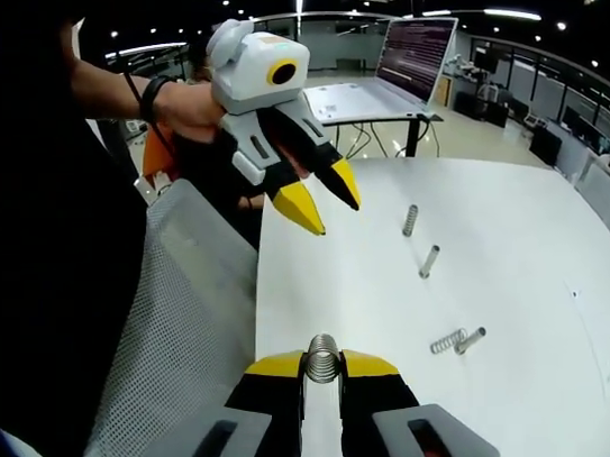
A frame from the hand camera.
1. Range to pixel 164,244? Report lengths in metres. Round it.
0.23m
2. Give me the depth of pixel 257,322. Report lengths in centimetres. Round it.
28cm
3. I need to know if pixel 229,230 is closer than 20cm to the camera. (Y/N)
N
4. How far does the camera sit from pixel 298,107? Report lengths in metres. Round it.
0.21m
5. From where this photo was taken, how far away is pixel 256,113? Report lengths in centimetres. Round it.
20cm
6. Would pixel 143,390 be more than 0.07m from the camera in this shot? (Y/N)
Y
